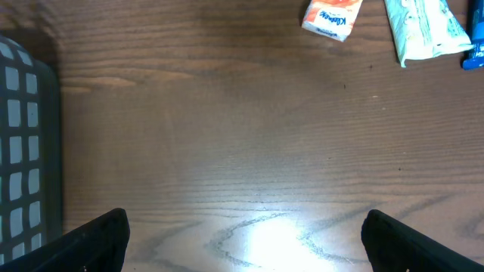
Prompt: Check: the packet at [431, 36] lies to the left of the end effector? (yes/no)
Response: No

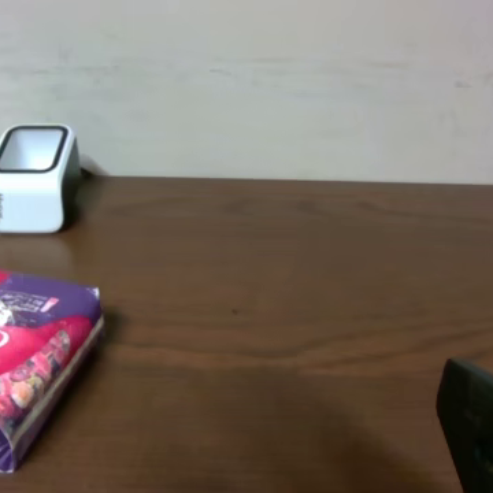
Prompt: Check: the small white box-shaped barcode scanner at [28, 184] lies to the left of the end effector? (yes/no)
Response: Yes

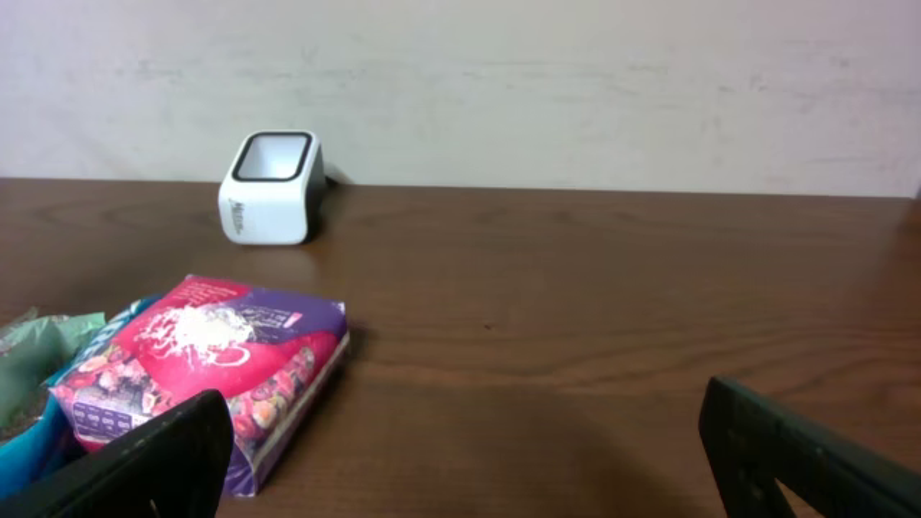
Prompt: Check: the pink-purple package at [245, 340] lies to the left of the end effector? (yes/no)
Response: Yes

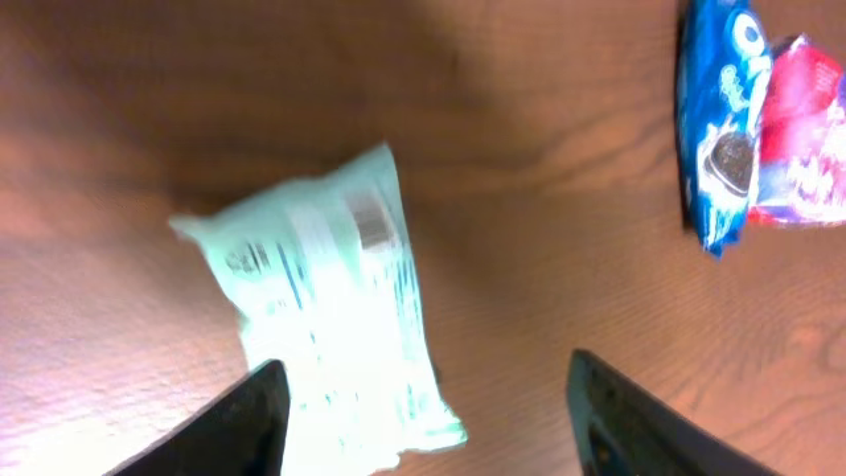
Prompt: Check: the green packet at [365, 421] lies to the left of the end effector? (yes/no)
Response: Yes

